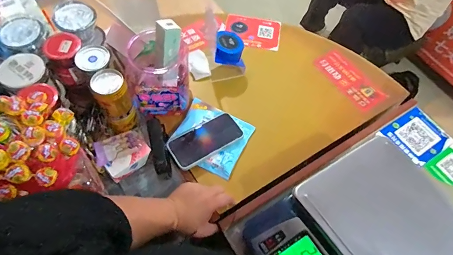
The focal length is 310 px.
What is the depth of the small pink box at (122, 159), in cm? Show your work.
Edge pixels: (97, 166), (144, 138)
Actual size parallel to the image plane ≈ 11.5 cm
Size in the image = √((144 − 97)² + (166 − 138)²) = 55 px
Distance = focal length × actual size ÷ size in the image = 310 × 11.5 ÷ 55 = 64.8 cm
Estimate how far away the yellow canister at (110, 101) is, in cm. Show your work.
Edge pixels: (100, 70), (130, 130)
Actual size parallel to the image plane ≈ 13.4 cm
Size in the image = √((130 − 100)² + (130 − 70)²) = 67 px
Distance = focal length × actual size ÷ size in the image = 310 × 13.4 ÷ 67 = 62.0 cm
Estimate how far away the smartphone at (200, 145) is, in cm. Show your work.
Edge pixels: (173, 158), (234, 121)
Actual size parallel to the image plane ≈ 16.1 cm
Size in the image = √((234 − 173)² + (158 − 121)²) = 71 px
Distance = focal length × actual size ÷ size in the image = 310 × 16.1 ÷ 71 = 70.3 cm
